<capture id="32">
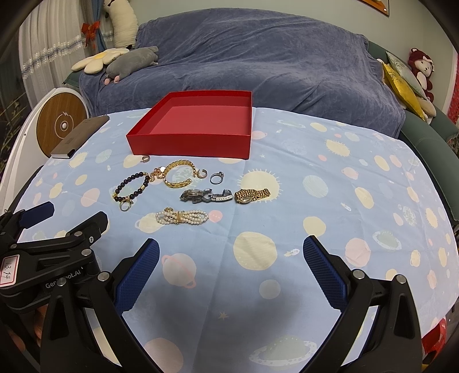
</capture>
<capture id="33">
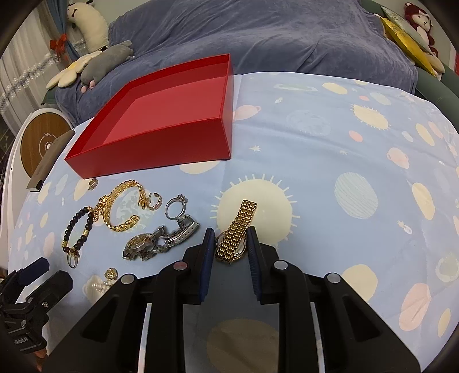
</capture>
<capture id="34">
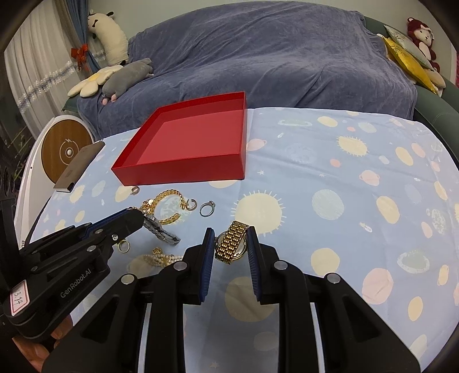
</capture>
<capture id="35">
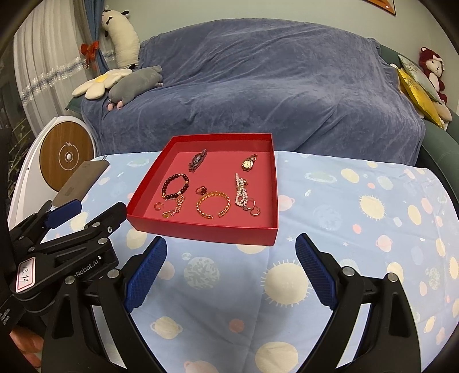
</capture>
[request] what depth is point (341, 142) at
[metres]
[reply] 0.701 meters
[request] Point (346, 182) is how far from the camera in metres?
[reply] 0.313 meters
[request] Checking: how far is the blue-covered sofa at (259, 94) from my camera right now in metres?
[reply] 0.728 meters
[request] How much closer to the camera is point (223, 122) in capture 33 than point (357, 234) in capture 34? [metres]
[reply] 0.032 meters
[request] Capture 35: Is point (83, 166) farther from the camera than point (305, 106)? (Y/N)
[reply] N
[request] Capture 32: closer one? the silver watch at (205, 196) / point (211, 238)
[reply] point (211, 238)
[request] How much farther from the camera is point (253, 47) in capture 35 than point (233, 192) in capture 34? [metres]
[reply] 0.623 meters
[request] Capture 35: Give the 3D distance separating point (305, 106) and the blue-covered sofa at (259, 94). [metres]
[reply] 0.221 meters
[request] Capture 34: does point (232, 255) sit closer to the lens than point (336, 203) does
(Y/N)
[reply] Y
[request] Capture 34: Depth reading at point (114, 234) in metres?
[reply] 0.109 meters
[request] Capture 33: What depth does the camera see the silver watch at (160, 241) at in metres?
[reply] 0.136 meters
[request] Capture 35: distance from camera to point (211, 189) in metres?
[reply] 0.337 meters
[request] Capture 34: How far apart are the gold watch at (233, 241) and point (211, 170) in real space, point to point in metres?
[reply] 0.148 meters
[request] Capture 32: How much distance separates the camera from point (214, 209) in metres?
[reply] 0.242 meters
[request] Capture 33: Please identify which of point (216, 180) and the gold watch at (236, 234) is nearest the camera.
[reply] the gold watch at (236, 234)
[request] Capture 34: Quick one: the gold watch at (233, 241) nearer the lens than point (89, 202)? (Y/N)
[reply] Y
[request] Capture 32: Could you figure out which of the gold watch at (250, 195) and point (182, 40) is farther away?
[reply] point (182, 40)
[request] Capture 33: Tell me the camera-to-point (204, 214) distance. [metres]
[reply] 0.145 meters
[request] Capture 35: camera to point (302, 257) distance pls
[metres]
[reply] 0.101 meters
